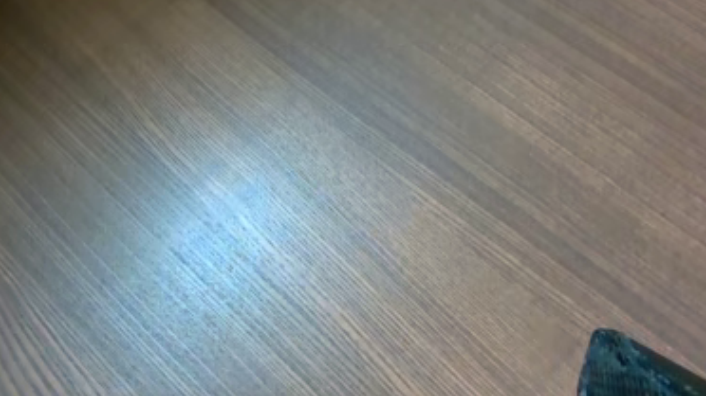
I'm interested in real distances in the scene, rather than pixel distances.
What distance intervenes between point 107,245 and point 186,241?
53mm

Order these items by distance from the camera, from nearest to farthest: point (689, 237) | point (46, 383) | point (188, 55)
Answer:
point (46, 383) < point (689, 237) < point (188, 55)

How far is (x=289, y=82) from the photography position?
44.1cm

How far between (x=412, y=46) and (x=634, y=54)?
162 millimetres

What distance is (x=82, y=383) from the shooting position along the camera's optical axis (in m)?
0.367

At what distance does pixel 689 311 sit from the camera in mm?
401

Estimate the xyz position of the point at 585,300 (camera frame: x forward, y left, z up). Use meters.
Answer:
(0.400, -0.141, -0.062)

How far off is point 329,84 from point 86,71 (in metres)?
0.183

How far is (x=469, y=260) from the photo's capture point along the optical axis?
1.324 ft

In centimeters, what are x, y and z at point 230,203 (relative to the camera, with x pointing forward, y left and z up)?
(40.7, 8.2, -0.3)

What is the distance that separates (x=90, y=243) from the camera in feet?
1.294

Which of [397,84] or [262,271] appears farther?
[397,84]

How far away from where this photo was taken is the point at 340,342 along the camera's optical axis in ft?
1.254

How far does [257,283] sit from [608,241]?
0.225 metres

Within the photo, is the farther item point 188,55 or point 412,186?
point 188,55

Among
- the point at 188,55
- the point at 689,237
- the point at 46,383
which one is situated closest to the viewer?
the point at 46,383

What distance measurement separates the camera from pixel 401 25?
46.3 centimetres

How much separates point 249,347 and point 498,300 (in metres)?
0.155

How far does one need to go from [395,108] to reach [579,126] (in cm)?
12.7

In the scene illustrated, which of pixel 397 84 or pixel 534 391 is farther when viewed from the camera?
pixel 397 84

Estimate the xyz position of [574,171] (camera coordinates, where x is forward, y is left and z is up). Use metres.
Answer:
(0.429, -0.147, 0.019)

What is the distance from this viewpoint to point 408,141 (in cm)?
43.0

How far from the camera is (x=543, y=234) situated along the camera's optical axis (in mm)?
413
